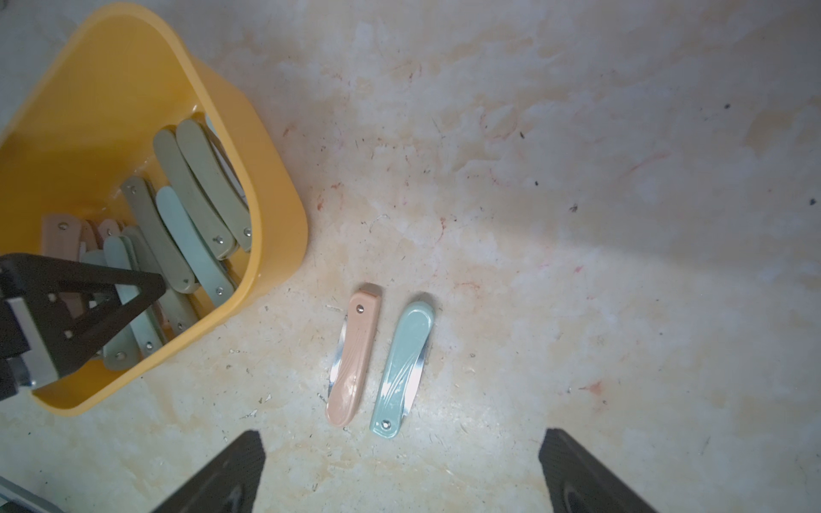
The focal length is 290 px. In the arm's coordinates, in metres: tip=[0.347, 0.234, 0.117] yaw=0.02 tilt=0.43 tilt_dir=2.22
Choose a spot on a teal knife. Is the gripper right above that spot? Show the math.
Teal knife: pixel (409, 348)
Where the gripper would land: (446, 332)
Offset right in the picture ≈ -0.024 m
Offset up in the picture ≈ -0.010 m
Picture right, in the arm's axes = (cos(yaw), sin(yaw)) = (cos(0.02), sin(0.02)) = (1.000, 0.020)
Picture up, in the arm's axes = (-sin(yaw), cos(yaw)) = (-0.020, 1.000)
Move = offset right × picture right + offset up × picture up = -0.024 × (1.000, 0.020) + (-0.010) × (-0.020, 1.000) = (-0.024, -0.010) m
Goal = tip + move = (0.347, 0.234) + (-0.024, -0.010) = (0.323, 0.224) m
Length of the move = √((-0.024)² + (-0.010)²) = 0.026 m
Lined up (within 0.02 m)? 0.026 ≥ 0.02, so no
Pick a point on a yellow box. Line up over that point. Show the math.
Yellow box: pixel (124, 82)
Where the gripper would land: (446, 332)
Offset right in the picture ≈ -0.193 m
Offset up in the picture ≈ 0.147 m
Picture right, in the arm's axes = (cos(yaw), sin(yaw)) = (cos(0.02), sin(0.02)) = (1.000, 0.020)
Picture up, in the arm's axes = (-sin(yaw), cos(yaw)) = (-0.020, 1.000)
Move = offset right × picture right + offset up × picture up = -0.193 × (1.000, 0.020) + 0.147 × (-0.020, 1.000) = (-0.196, 0.143) m
Goal = tip + move = (0.347, 0.234) + (-0.196, 0.143) = (0.151, 0.377) m
Length of the move = √((-0.196)² + 0.143²) = 0.243 m
Already lined up (within 0.02 m)? 0.243 ≥ 0.02, so no
